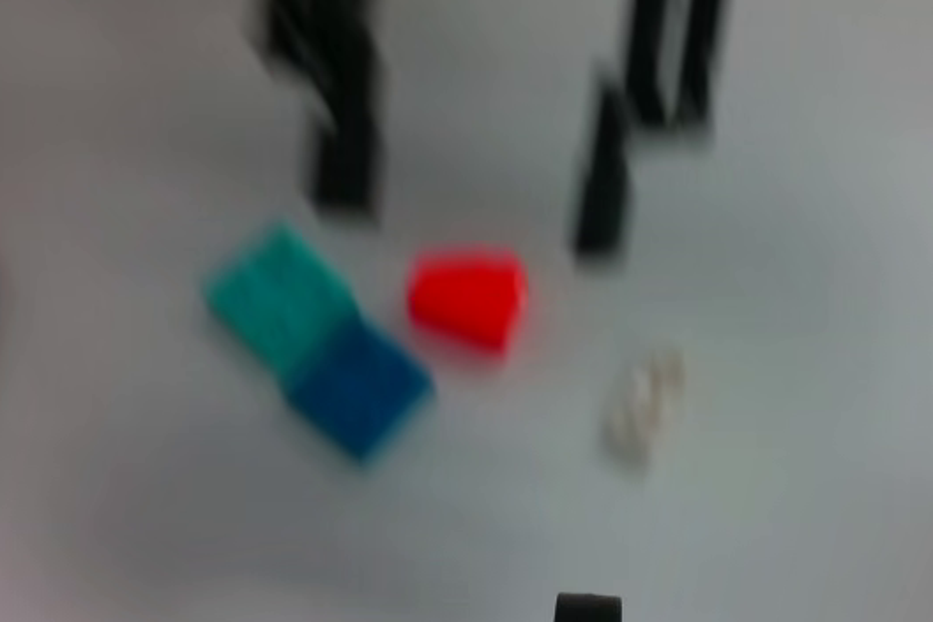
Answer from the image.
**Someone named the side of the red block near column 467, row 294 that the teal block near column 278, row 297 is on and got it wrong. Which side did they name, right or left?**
Right

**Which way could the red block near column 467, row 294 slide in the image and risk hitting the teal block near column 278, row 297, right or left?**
Left

